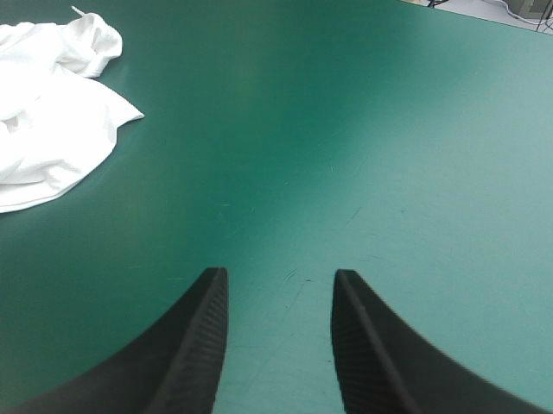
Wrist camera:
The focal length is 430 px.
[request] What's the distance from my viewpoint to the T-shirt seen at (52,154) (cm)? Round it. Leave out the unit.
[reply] 36
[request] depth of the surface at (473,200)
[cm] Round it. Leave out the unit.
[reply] 37
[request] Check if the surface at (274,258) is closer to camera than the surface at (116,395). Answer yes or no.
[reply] no
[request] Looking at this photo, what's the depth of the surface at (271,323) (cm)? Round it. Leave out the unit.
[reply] 29
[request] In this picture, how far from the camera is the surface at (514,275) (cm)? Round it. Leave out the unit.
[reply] 33
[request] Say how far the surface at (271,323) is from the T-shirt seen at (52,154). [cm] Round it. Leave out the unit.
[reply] 23
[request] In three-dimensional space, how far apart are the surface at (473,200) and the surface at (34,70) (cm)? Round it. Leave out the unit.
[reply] 41
